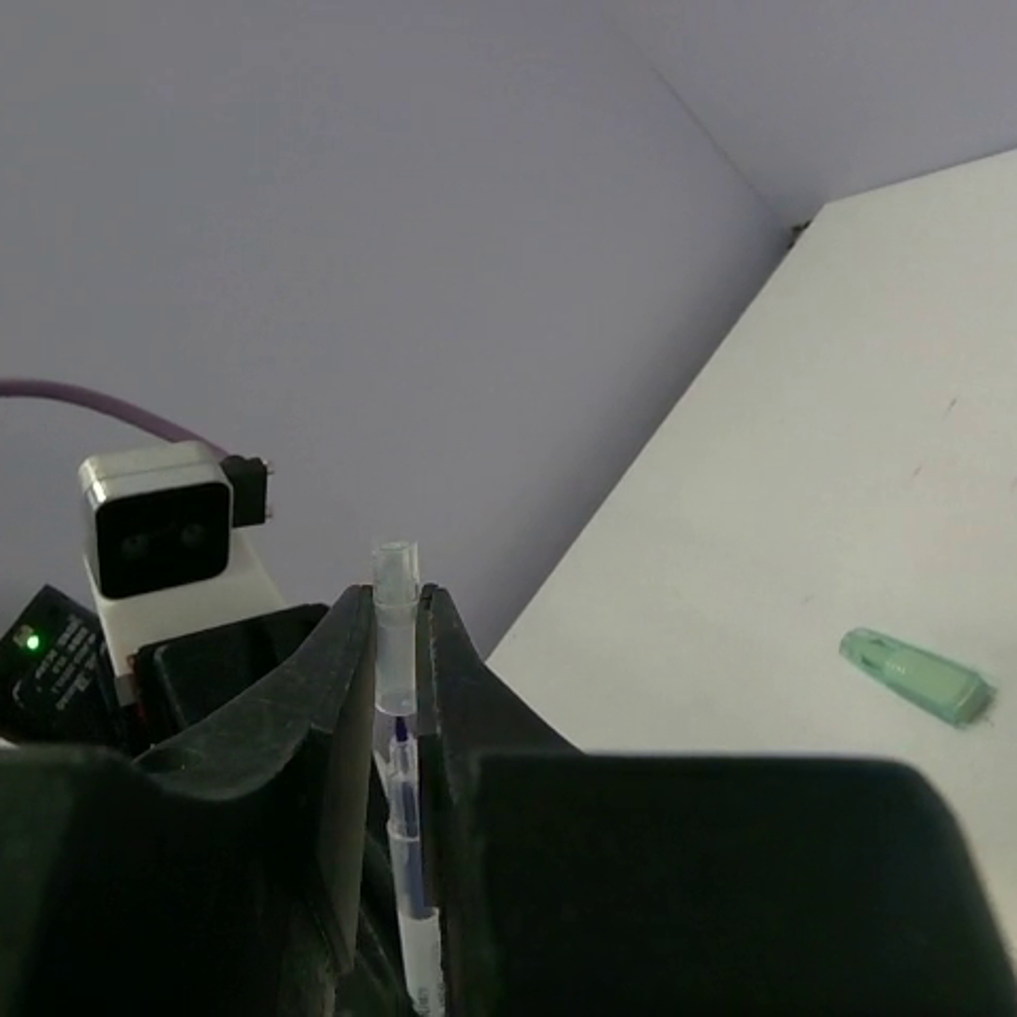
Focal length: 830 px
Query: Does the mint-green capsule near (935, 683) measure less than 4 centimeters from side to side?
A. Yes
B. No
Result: A
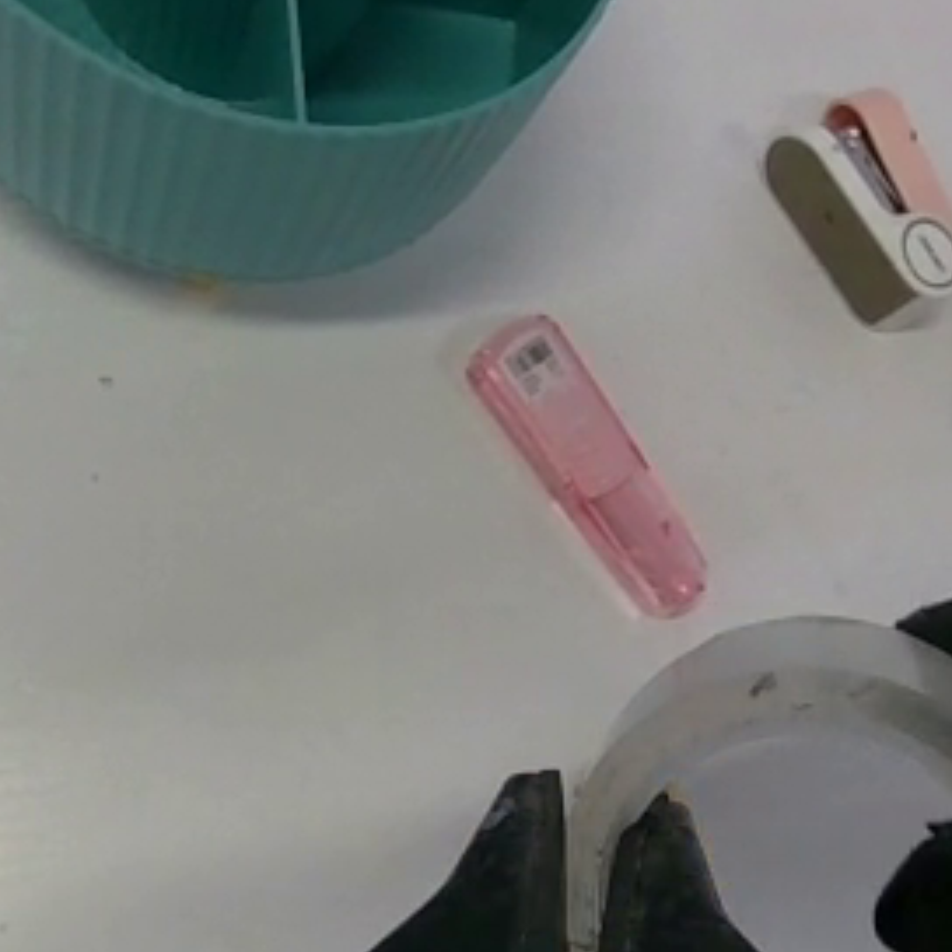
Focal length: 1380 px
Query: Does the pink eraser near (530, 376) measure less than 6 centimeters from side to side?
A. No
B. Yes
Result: B
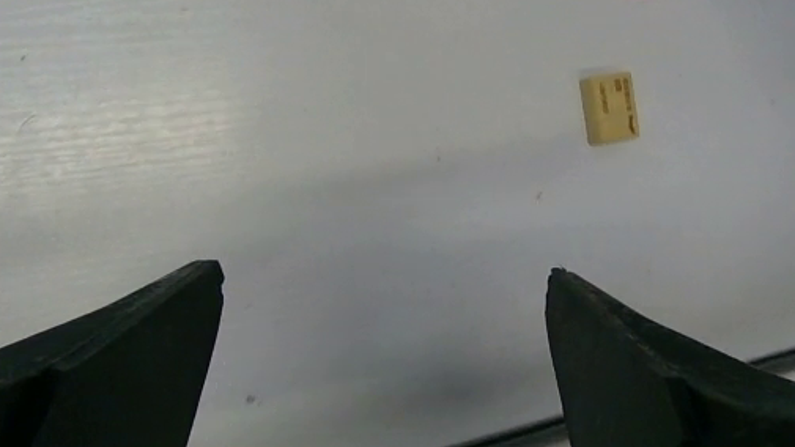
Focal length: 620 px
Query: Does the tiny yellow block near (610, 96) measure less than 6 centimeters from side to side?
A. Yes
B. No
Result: A
